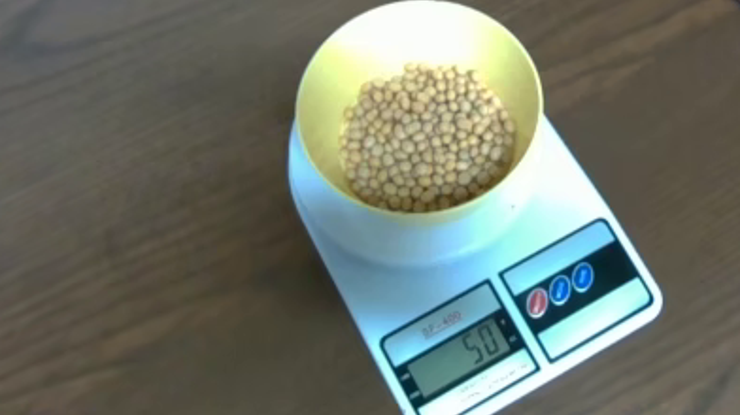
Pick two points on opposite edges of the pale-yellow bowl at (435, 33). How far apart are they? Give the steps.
Physical size ≈ 11.9 cm
Edge pixels: (305, 74), (533, 143)
Size in the image = sqrt((533 - 305)^2 + (143 - 74)^2) = 238 px
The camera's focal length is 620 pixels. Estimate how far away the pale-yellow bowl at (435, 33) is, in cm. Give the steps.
Depth = focal length * physical size / size in the image = 620 * 11.9 / 238 = 31.0 cm
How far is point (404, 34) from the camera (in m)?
0.327
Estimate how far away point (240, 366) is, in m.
0.343
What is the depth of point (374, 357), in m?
0.322
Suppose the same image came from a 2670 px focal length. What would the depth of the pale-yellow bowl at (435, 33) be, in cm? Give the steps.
Depth = focal length * physical size / size in the image = 2670 * 11.9 / 238 = 133.5 cm
